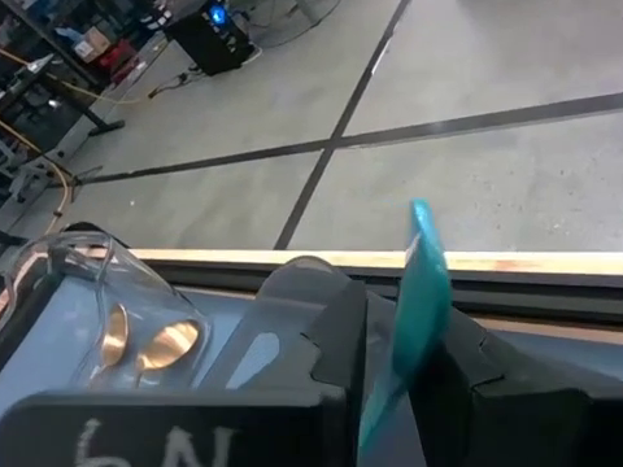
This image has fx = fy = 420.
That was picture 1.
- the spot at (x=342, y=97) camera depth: 2.15 metres
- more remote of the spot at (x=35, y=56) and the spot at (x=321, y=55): The spot at (x=35, y=56)
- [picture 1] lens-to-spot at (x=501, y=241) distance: 1.17 metres
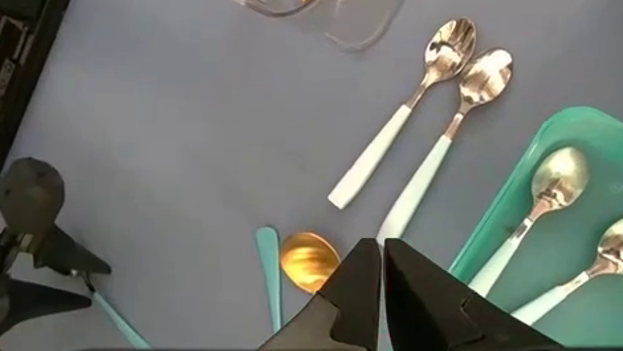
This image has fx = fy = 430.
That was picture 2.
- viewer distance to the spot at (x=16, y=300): 0.40 metres
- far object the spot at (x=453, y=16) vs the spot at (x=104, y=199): The spot at (x=104, y=199)
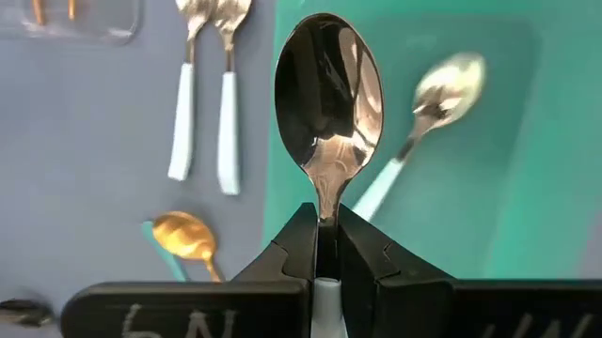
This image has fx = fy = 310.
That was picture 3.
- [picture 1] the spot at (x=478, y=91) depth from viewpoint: 1.60 metres
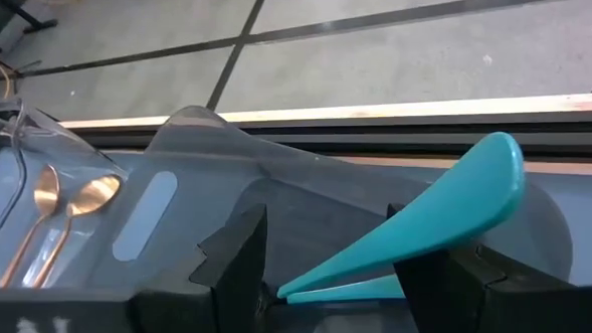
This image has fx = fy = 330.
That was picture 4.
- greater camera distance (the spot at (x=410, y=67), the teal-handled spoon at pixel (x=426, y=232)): The spot at (x=410, y=67)
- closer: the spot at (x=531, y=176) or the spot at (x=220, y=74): The spot at (x=531, y=176)
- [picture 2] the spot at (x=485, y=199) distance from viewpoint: 0.28 metres
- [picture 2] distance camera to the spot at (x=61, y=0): 0.47 metres
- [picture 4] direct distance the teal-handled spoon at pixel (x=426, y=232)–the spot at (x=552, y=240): 0.11 metres
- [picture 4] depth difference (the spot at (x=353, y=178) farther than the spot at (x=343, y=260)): 0.11 metres
